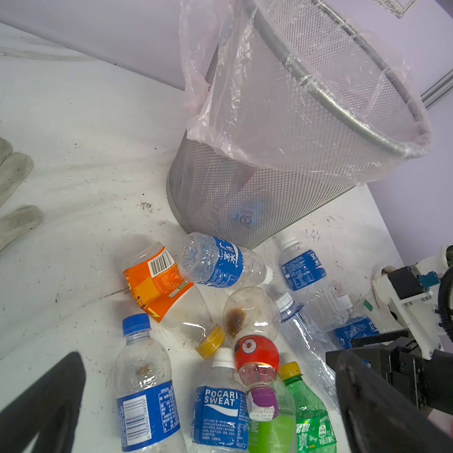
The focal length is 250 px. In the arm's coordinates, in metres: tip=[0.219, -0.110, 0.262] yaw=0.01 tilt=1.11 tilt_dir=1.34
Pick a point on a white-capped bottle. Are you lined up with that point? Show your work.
White-capped bottle: at (220, 408)
Going straight down, the gripper lands at: (114, 391)
Error right in the picture ≈ 0.105 m
Error up in the picture ≈ -0.014 m
Picture right, in the arm's axes = (cos(yaw), sin(yaw)) = (cos(0.01), sin(0.01)) = (1.000, 0.010)
Picture up, in the arm's axes = (-sin(yaw), cos(yaw)) = (-0.010, 1.000)
Move = error right × picture right + error up × picture up = 0.105 × (1.000, 0.010) + (-0.014) × (-0.010, 1.000) = (0.105, -0.013) m
Target = tip + move = (0.219, -0.110) + (0.105, -0.013) = (0.324, -0.123) m
Length of the move = √(0.105² + (-0.013)²) = 0.106 m
Lined up (within 0.02 m)? 0.106 ≥ 0.02, so no
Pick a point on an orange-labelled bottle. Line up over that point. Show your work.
Orange-labelled bottle: at (157, 284)
Going straight down, the gripper lands at: (114, 391)
Error right in the picture ≈ 0.032 m
Error up in the picture ≈ 0.111 m
Picture right, in the arm's axes = (cos(yaw), sin(yaw)) = (cos(0.01), sin(0.01)) = (1.000, 0.010)
Picture up, in the arm's axes = (-sin(yaw), cos(yaw)) = (-0.010, 1.000)
Move = error right × picture right + error up × picture up = 0.032 × (1.000, 0.010) + 0.111 × (-0.010, 1.000) = (0.031, 0.111) m
Target = tip + move = (0.219, -0.110) + (0.031, 0.111) = (0.250, 0.001) m
Length of the move = √(0.031² + 0.111²) = 0.115 m
Lined up to begin with (within 0.02 m)? 0.115 ≥ 0.02, so no
